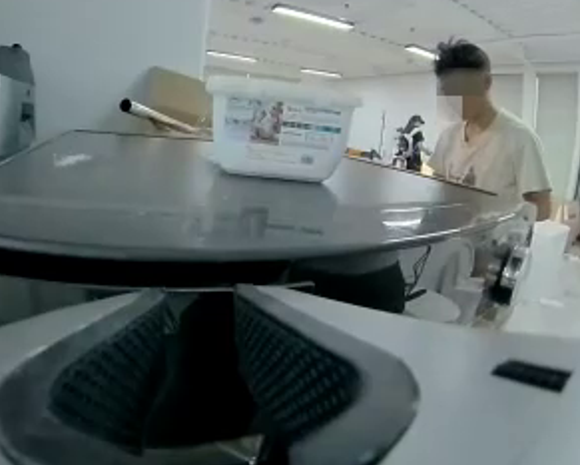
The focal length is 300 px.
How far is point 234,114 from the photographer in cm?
28.1

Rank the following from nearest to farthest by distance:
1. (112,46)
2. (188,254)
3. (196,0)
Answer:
(188,254)
(112,46)
(196,0)

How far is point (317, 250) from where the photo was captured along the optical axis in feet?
0.55

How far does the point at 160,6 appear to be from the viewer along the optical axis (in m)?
1.09

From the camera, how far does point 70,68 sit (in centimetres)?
96.4

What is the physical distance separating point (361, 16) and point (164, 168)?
4.37 metres

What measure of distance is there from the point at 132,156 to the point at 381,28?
477.7 centimetres

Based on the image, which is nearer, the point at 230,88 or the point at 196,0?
the point at 230,88

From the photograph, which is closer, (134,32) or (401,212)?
(401,212)

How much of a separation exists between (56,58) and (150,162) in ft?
4.03

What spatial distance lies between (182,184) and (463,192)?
0.29m

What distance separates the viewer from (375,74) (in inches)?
229.13

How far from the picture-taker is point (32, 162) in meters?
0.22

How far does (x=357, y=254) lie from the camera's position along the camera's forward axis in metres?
0.18

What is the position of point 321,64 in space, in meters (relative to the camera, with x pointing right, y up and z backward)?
(0.736, 2.985, -5.095)

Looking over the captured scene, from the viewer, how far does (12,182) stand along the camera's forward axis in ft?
0.51

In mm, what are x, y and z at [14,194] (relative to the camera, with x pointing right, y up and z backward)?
(-169, 12, -140)
